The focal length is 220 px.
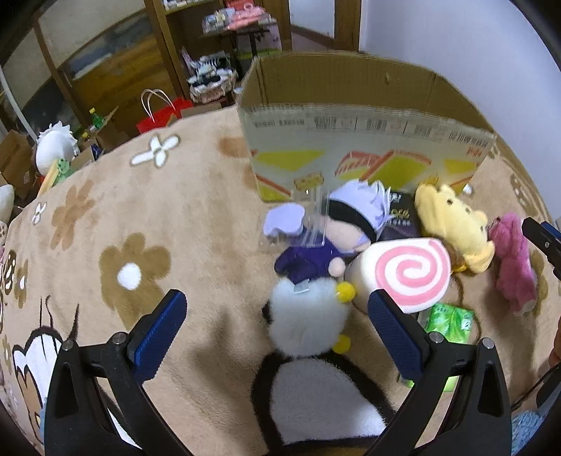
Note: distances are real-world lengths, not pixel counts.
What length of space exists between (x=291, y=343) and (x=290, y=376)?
4.7cm

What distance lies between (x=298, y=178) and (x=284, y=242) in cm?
6.1

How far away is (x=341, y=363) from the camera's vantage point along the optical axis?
0.481 feet

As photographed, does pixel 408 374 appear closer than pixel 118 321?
Yes

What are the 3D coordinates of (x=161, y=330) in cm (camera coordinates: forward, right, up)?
(7.5, -4.9, -4.3)

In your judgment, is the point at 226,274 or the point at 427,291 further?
the point at 226,274

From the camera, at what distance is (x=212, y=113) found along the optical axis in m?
0.329

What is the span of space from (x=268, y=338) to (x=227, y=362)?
0.042 metres

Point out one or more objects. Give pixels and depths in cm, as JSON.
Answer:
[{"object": "tan flower-patterned plush blanket", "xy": [147, 217], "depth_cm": 23.8}]

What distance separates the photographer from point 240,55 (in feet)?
3.481

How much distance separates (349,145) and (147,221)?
239 millimetres

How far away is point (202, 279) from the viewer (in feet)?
0.633

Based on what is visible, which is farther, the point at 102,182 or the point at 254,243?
the point at 102,182

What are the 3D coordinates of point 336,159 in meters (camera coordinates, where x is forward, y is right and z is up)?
(0.169, 0.048, 0.057)

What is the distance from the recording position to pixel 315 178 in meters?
0.191

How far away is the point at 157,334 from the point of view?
0.233 feet

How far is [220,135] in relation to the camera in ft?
0.951

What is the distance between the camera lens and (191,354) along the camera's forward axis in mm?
158
